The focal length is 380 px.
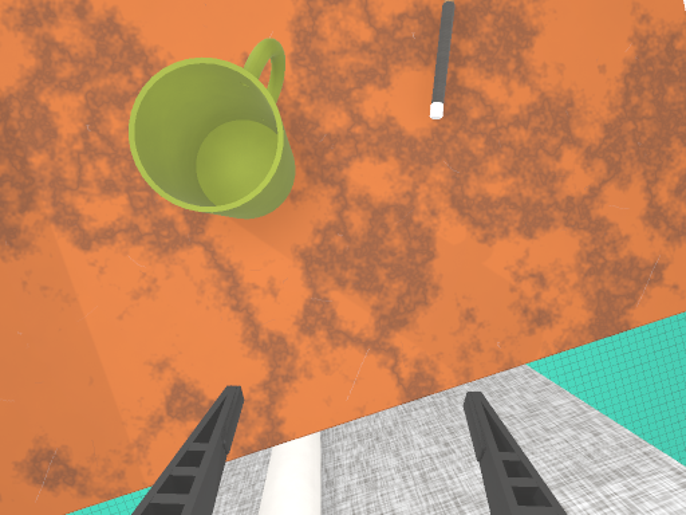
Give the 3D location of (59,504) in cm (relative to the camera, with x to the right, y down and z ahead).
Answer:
(-23.7, 20.7, 32.0)

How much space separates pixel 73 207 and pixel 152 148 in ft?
0.437

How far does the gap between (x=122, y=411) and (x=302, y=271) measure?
0.621 feet

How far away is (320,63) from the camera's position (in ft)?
1.017

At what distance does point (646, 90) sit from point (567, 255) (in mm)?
156

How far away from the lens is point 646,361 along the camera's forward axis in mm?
1361

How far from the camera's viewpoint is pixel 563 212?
33.1 cm

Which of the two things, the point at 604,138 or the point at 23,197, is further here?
the point at 604,138

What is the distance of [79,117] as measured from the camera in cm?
30.1

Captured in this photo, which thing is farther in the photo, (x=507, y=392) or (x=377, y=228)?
(x=507, y=392)

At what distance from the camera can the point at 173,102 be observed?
23.0 centimetres

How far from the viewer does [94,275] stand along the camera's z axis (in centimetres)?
31.0

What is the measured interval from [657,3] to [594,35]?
6.1 centimetres

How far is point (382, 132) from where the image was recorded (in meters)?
0.317

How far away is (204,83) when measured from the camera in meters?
0.229

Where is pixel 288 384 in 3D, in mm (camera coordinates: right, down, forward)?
(-46, 108, 325)
